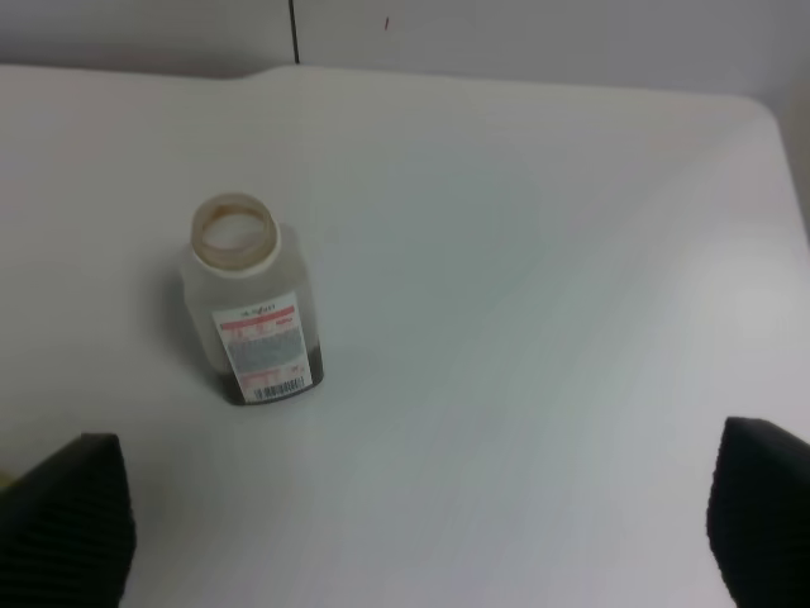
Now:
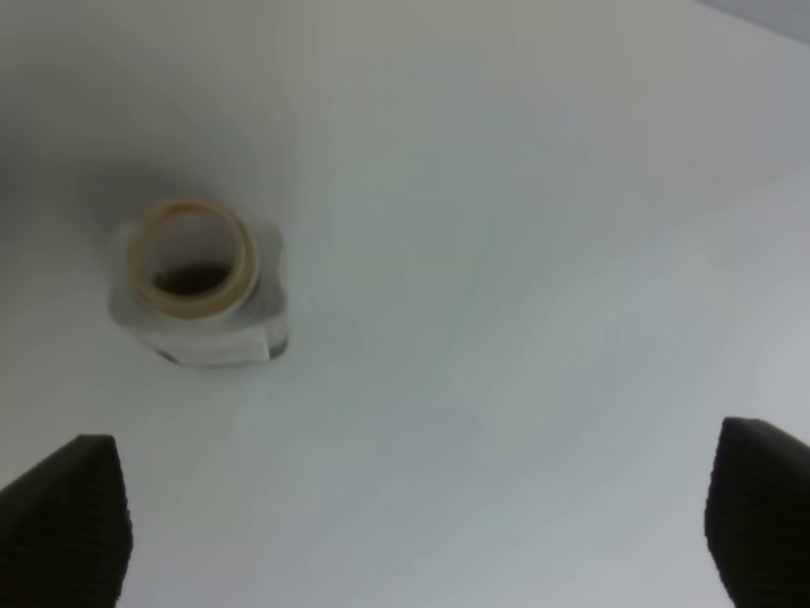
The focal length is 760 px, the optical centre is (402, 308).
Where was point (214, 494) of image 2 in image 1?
[288, 498]
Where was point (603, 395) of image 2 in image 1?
[584, 357]
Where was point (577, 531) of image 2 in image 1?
[598, 462]
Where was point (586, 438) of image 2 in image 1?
[582, 391]
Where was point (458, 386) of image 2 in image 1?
[466, 376]
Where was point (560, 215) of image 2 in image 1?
[509, 242]
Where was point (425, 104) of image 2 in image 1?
[386, 194]
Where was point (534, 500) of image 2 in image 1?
[554, 447]
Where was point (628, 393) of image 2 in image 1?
[604, 351]
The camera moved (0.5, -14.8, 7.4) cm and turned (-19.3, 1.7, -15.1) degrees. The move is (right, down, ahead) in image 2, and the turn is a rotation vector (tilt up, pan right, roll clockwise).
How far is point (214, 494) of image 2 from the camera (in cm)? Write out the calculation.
In image 1: (288, 498)
Lens distortion: small
With the camera's turn undone = (288, 498) rotated by (19.3, -1.7, 15.1) degrees = (256, 203)
Shift in y = 203 - 494 = -291 px
Pixels from centre = 203 - 308 = -105 px
Depth = (focal length * move down - pixels from centre * move ahead) / shift = (760 * (-14.8) - (-105) * 7.4) / (-291) = (-11248 - (-777)) / (-291) = -10471 / (-291) = 36.0 cm
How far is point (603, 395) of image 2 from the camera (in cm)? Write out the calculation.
In image 1: (584, 357)
Lens distortion: small
With the camera's turn undone = (584, 357) rotated by (19.3, -1.7, 15.1) degrees = (580, 144)
Shift in y = 144 - 395 = -251 px
Pixels from centre = 144 - 308 = -164 px
Depth = (focal length * move down - pixels from centre * move ahead) / shift = (760 * (-14.8) - (-164) * 7.4) / (-251) = (-11248 - (-1213.6)) / (-251) = -10034.4 / (-251) = 40.0 cm
